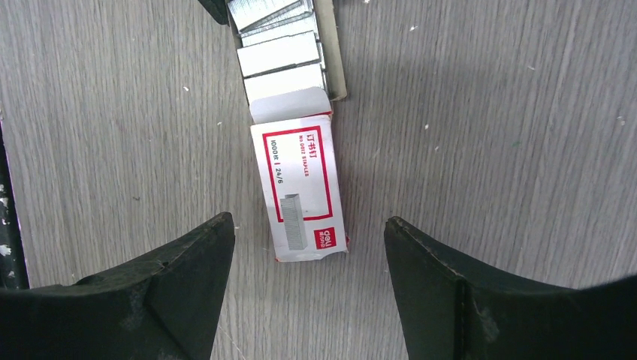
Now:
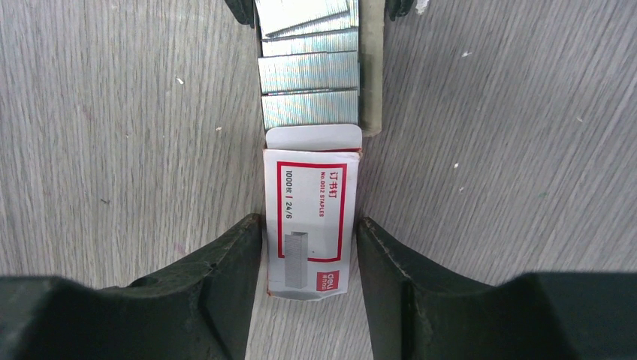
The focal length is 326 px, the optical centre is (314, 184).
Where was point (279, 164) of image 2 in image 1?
[264, 136]
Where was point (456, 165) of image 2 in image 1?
[426, 126]
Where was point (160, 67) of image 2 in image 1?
[170, 80]
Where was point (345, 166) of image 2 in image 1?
[318, 127]
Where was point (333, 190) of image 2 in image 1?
[313, 150]
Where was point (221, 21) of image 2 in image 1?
[212, 36]
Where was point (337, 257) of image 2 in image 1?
[329, 214]
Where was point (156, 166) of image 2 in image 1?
[174, 162]
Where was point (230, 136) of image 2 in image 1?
[229, 128]
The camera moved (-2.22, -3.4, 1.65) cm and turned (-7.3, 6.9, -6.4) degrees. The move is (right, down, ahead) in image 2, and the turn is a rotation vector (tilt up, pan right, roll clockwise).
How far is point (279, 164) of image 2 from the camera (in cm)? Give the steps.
Match in image 1: (264, 136)
Lens distortion: small
With the camera's turn undone = (264, 136) rotated by (7.3, -6.9, 6.4) degrees = (229, 83)
Parallax in y = 83 − 164 = -81 px
Pixels from centre = 83 − 184 = -101 px
Depth = (focal length × move down − pixels from centre × move ahead) ÷ parallax = (326 × (-3.4) − (-101) × 1.65) ÷ (-81) = (-1108.4 − (-166.65)) ÷ (-81) = -941.75 ÷ (-81) = 11.6 cm
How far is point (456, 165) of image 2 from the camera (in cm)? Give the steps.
Match in image 1: (426, 126)
Lens distortion: small
With the camera's turn undone = (426, 126) rotated by (7.3, -6.9, 6.4) degrees = (394, 96)
Parallax in y = 96 − 165 = -69 px
Pixels from centre = 96 − 184 = -88 px
Depth = (focal length × move down − pixels from centre × move ahead) ÷ parallax = (326 × (-3.4) − (-88) × 1.65) ÷ (-69) = (-1108.4 − (-145.2)) ÷ (-69) = -963.2 ÷ (-69) = 14.0 cm
